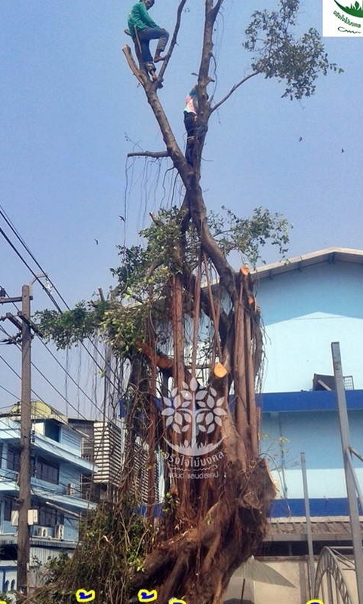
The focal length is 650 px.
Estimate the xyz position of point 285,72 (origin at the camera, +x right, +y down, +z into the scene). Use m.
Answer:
(1.33, -2.94, 8.38)

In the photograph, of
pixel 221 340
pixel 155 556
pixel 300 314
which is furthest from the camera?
pixel 300 314

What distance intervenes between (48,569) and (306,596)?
24.1 feet

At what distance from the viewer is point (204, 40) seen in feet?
26.2

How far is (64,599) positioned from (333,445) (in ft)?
32.3

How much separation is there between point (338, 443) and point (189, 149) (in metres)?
10.1

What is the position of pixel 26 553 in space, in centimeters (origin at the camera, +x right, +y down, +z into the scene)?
(-329, 534, 1380)

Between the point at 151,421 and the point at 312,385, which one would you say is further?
the point at 312,385

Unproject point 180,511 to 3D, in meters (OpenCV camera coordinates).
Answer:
(-0.01, 2.14, 6.65)

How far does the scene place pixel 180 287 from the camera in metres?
7.62

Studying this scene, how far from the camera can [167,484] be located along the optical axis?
274 inches

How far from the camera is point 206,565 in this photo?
6486 mm

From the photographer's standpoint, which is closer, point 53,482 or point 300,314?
point 300,314

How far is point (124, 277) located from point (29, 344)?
6.88 m

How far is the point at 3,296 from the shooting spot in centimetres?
1447

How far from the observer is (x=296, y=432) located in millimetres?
15713

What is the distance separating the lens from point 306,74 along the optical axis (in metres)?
8.36

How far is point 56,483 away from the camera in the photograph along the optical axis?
88.6 ft

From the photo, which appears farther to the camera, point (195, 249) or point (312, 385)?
point (312, 385)

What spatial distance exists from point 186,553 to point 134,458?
1.22 meters

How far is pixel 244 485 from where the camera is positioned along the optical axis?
6560 millimetres

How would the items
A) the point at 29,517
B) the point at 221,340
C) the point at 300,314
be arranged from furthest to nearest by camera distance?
the point at 300,314 → the point at 29,517 → the point at 221,340

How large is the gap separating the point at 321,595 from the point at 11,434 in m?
14.1
